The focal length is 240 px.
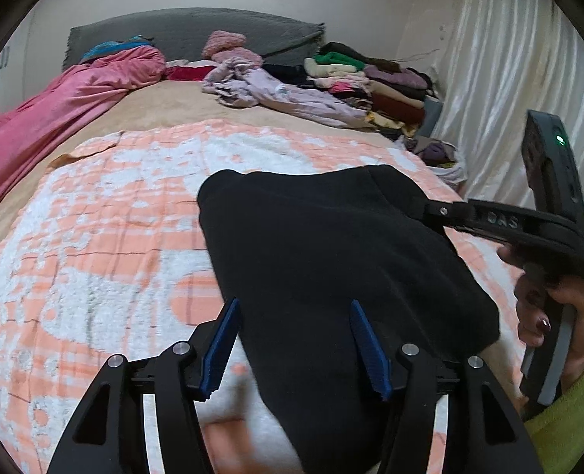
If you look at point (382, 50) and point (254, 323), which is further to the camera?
point (382, 50)

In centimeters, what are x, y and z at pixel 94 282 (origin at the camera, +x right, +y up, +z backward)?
(-17.3, -3.8, -15.0)

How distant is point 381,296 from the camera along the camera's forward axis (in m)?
0.127

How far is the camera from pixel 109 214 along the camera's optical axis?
21.2cm

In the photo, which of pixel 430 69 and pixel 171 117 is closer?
pixel 171 117

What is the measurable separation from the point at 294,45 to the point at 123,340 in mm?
2069

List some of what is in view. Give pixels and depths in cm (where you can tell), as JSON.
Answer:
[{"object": "orange-and-white blanket", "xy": [106, 230], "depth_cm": 19.3}, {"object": "black garment", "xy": [335, 260], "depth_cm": 14.5}, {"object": "grey headboard", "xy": [189, 29]}, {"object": "pink duvet", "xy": [66, 105]}]

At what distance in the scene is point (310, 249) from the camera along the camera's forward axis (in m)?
0.153

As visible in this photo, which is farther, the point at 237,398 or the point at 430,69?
the point at 430,69

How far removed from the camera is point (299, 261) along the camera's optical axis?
149 mm

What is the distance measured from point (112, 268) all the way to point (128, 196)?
120mm

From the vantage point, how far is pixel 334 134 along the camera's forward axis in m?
0.633

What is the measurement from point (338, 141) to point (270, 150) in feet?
0.817

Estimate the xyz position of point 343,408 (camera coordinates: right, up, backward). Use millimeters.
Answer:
(25, -84, -92)

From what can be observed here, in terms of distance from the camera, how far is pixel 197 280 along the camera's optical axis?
0.186 metres

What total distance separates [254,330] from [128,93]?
120.0 cm

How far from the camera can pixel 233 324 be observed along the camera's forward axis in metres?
0.103

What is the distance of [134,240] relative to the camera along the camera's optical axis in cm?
19.6
